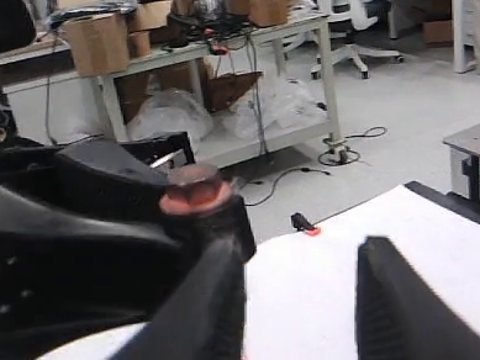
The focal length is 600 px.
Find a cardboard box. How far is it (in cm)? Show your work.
Position in the image: (98, 38)
Edges: (92, 18), (102, 73)
Span in the image = √((102 − 92)² + (73 − 18)²) = 56 px
True span ≈ 19.7 cm
Depth = focal length × true span ÷ span in the image = 600 × 19.7 ÷ 56 = 211.1 cm
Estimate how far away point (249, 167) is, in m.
2.88
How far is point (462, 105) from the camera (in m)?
3.19
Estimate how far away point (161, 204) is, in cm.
17.7
